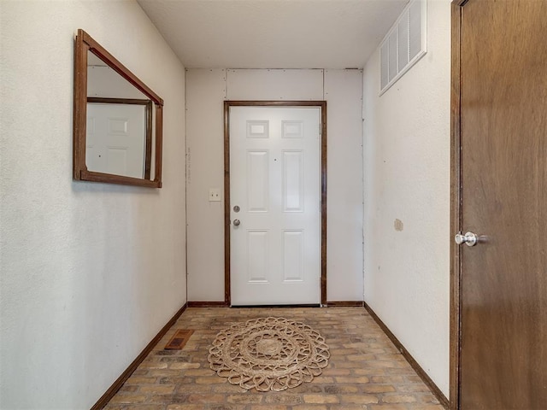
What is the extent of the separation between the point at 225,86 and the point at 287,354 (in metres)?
2.39

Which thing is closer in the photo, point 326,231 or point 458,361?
point 458,361

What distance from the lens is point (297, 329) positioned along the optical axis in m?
2.17

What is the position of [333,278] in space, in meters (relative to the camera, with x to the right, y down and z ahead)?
(0.60, 0.73, 2.65)

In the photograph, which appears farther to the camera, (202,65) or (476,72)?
(202,65)

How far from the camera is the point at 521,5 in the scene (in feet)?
3.11

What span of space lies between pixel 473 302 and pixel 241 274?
6.31ft

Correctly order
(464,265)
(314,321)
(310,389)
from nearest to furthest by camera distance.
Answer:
(464,265) < (310,389) < (314,321)

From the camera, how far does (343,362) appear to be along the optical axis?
5.73 ft

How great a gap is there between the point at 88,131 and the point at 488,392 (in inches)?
82.7

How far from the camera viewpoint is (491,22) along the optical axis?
1084mm

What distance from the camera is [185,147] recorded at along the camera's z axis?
2594mm

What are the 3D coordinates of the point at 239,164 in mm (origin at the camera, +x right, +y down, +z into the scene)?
(-333, -400, 2633)

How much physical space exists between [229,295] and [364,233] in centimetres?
146

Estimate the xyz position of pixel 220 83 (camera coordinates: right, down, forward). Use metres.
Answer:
(-0.51, -1.19, 2.61)

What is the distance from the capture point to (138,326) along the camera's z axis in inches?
68.5

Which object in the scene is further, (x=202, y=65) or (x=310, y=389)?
(x=202, y=65)

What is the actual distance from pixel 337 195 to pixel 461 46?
156 centimetres

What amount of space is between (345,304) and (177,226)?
5.85 ft

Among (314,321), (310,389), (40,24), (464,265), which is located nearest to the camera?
(40,24)

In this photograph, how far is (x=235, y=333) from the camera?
83.4 inches

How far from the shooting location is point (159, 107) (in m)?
1.98

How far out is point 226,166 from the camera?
8.55 ft
